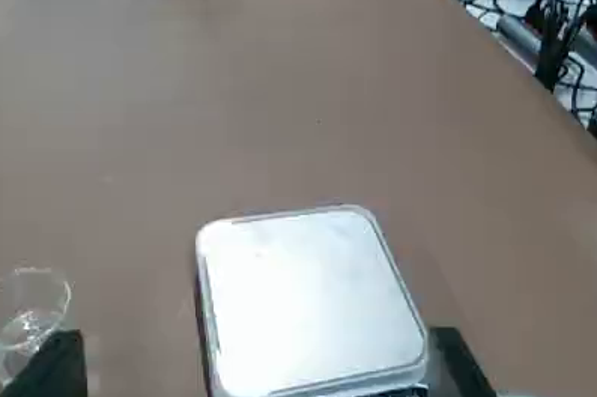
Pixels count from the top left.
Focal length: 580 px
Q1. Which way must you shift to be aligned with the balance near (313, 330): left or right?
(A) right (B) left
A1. A

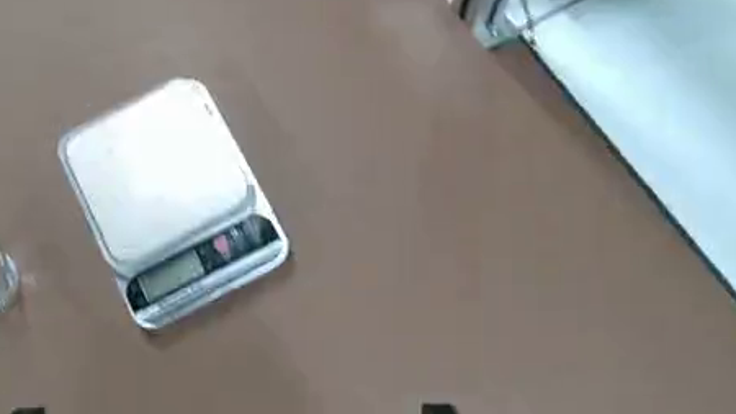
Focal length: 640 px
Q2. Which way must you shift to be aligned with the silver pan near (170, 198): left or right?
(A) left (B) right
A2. A

